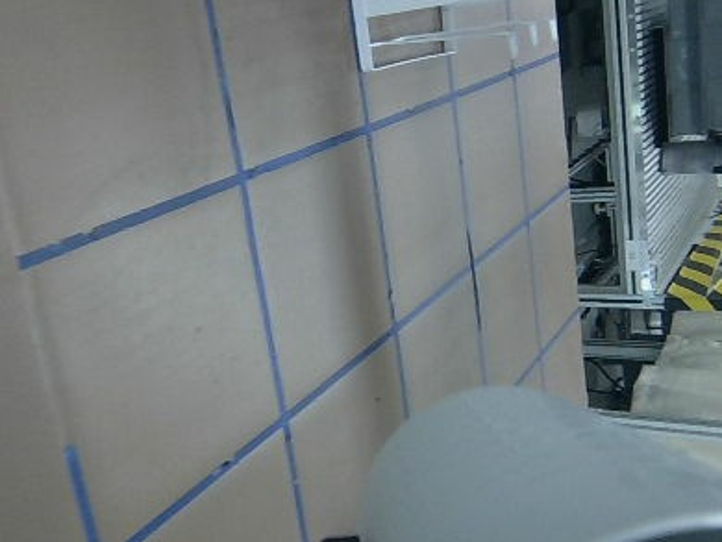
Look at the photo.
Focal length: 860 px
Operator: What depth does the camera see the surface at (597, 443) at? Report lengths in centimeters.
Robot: 13.1 cm
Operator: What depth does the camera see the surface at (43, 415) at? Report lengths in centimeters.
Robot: 57.8 cm
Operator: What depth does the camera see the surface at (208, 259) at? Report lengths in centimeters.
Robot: 72.9 cm
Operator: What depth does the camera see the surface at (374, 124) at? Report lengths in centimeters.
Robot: 98.2 cm
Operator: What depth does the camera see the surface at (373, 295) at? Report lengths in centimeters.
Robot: 98.2 cm
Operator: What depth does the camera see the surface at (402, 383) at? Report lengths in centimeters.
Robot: 105.0 cm
